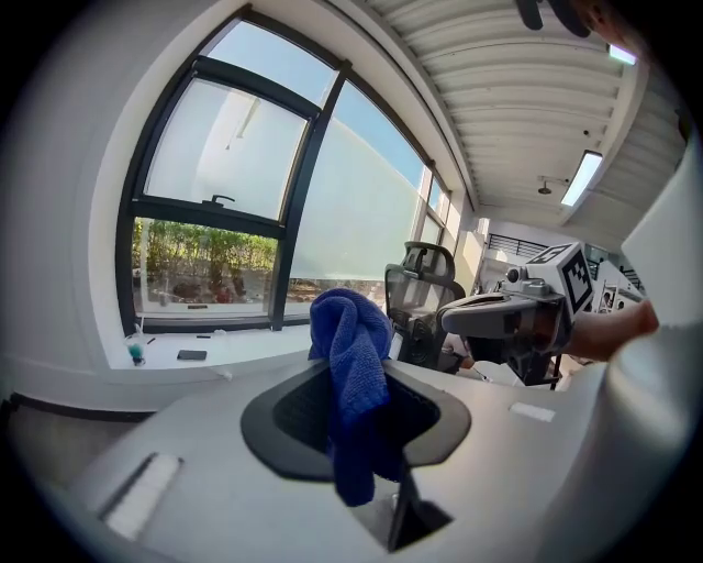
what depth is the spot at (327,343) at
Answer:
102mm.
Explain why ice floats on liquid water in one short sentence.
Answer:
Ice floats because it is less dense than liquid water.
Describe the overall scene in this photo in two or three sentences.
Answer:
A fisheye view shows a bright indoor room with large dark-framed windows, a white ribbed ceiling and a pale work surface. A blue cloth is in the foreground, with a mesh office chair behind it. On the right, an arm is next to a gripper-like device carrying a black-and-white marker cube.
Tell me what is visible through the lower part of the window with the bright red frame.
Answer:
The window frame is black, not red; green plants are visible through it.
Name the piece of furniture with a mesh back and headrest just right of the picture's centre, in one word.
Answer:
Chair
